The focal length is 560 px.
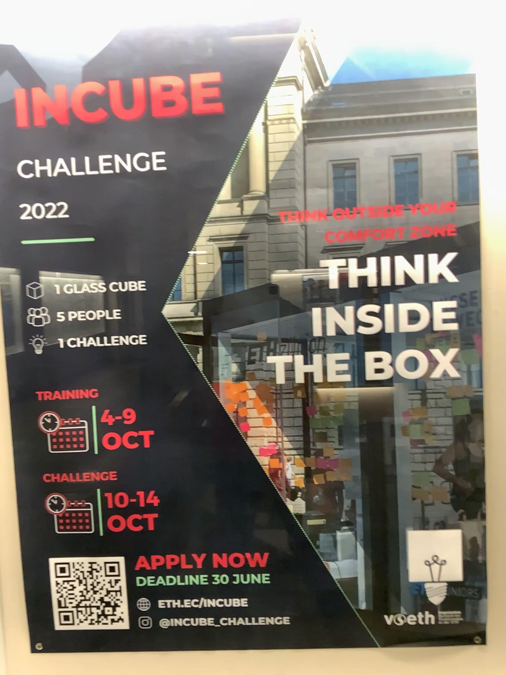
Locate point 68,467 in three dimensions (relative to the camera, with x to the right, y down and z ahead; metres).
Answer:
(-0.34, 0.25, 1.02)

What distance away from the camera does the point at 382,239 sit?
96 centimetres

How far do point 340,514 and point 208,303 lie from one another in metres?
0.45

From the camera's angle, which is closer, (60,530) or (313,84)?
(313,84)

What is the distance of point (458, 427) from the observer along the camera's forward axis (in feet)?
3.21

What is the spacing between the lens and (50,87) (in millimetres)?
977

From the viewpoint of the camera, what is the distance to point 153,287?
3.24 ft

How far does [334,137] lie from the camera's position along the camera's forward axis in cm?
95

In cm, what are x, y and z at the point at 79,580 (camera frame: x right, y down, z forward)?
(-32, 47, 104)

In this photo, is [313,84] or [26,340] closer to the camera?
[313,84]

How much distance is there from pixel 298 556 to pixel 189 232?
615mm

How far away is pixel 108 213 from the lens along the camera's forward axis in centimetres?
99

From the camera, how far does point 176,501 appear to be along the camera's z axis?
102cm

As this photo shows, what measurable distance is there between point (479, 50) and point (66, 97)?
0.71 m

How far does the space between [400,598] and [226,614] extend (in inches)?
12.5

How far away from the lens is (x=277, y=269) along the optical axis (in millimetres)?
977

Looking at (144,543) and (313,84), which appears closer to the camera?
(313,84)

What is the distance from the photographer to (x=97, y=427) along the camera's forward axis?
1014mm

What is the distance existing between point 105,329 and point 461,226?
2.13 feet

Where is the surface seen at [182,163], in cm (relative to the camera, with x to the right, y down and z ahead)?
(-12, -29, 97)

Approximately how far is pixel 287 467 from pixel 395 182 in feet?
1.75
